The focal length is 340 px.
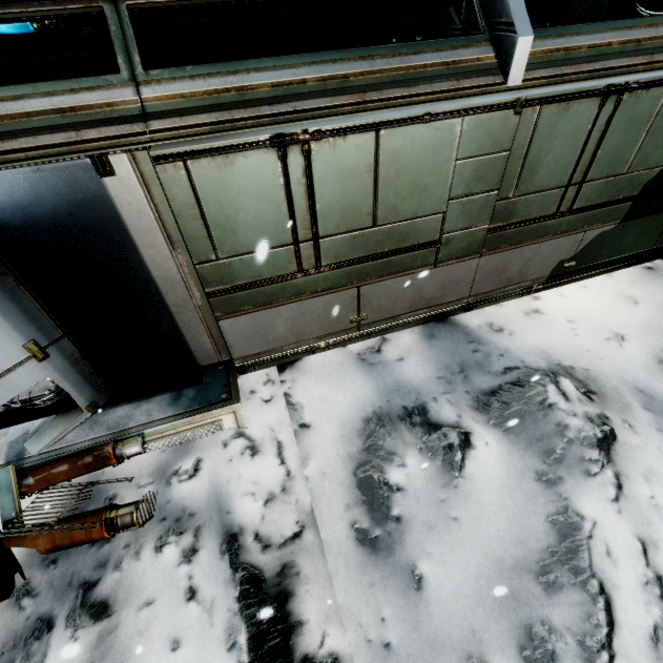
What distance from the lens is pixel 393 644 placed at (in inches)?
120

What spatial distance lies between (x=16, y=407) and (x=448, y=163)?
604 cm

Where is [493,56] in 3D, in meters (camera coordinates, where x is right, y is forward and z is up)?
(1.71, 3.55, 2.90)

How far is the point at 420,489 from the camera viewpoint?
11.5ft

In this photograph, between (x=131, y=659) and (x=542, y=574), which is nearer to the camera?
(x=131, y=659)

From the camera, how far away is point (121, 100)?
290 cm

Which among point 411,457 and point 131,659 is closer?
point 131,659

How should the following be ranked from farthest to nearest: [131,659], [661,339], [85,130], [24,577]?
[661,339], [24,577], [85,130], [131,659]

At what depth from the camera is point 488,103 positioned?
3315mm

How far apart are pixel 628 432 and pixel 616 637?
6.40ft

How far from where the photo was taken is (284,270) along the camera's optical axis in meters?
3.86

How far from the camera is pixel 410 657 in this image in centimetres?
296

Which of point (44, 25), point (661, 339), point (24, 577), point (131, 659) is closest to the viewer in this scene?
point (131, 659)

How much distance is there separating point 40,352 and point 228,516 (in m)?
2.57

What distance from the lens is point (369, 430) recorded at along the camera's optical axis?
161 inches

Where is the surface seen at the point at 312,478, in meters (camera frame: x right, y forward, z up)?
(-0.22, 3.94, -1.72)

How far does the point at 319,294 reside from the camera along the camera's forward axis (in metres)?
4.25

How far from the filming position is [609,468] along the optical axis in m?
3.31

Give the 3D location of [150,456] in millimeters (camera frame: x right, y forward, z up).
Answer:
(-2135, 3978, -1478)

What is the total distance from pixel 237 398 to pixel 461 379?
9.59ft

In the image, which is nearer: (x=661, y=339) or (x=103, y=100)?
(x=103, y=100)

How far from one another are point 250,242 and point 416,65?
2441 mm

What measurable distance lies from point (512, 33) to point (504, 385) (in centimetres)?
375
